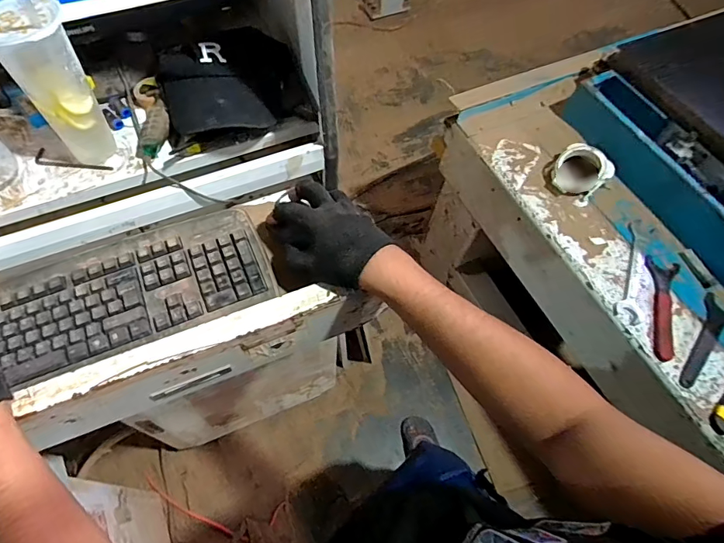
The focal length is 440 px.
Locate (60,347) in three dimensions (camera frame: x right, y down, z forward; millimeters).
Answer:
(-345, 86, 475)

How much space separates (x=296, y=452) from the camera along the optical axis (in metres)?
1.477

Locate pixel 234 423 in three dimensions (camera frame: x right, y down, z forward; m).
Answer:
(-0.401, 0.475, 1.354)

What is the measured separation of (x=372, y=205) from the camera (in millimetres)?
2004

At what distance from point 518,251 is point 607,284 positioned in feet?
0.772

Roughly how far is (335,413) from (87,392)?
1.188 metres

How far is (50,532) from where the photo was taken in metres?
0.352

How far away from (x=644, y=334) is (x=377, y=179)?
138.9 cm

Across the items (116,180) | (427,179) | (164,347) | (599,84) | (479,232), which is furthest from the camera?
(427,179)

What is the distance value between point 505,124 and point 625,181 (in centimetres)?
33.5

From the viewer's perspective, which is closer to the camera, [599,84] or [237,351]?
[237,351]

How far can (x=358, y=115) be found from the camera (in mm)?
2265

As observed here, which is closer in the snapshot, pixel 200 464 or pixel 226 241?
pixel 226 241

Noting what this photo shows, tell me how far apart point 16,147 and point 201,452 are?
3.764ft

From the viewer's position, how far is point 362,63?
8.181ft

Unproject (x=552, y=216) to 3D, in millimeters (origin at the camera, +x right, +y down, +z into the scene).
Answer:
(453, -131, 1111)

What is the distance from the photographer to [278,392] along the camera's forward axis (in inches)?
52.62

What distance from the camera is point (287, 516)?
136.0cm

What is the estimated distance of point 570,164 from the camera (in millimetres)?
1146

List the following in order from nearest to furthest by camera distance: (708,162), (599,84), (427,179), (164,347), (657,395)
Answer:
(164,347) < (657,395) < (708,162) < (599,84) < (427,179)

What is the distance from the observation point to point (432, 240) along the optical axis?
166.8 cm

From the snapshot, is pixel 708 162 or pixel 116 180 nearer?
pixel 116 180

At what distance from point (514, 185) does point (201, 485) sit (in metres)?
1.303
